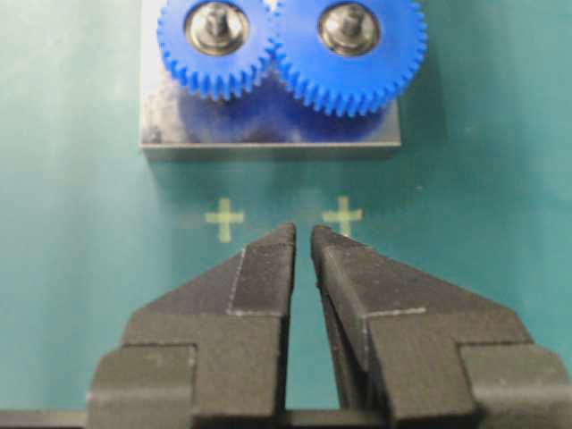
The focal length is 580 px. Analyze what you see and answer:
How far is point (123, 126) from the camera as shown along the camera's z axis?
352 mm

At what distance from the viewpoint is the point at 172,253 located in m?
0.336

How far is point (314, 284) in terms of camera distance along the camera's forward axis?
339 millimetres

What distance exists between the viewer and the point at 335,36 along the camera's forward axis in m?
0.304

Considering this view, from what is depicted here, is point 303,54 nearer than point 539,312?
Yes

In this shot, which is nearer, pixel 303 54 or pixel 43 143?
pixel 303 54

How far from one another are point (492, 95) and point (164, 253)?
0.232m

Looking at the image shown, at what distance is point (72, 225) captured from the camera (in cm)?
33.5

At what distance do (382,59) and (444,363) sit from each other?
9.95 inches

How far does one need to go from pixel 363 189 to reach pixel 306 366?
0.366 ft

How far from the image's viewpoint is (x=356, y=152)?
348 millimetres

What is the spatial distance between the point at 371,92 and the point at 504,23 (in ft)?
0.514

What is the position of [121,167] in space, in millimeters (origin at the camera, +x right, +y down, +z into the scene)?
(-97, -35, 345)

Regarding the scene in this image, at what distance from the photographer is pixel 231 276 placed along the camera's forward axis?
110 mm

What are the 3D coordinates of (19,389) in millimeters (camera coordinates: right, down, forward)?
(-143, 87, 312)

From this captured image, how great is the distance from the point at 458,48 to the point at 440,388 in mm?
355

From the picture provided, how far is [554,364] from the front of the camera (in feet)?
0.251

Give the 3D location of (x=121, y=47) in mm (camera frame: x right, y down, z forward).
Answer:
(-103, -112, 365)

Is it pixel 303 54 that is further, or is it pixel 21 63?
pixel 21 63

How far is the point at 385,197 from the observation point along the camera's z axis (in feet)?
1.168

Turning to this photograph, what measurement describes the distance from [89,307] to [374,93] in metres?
0.194
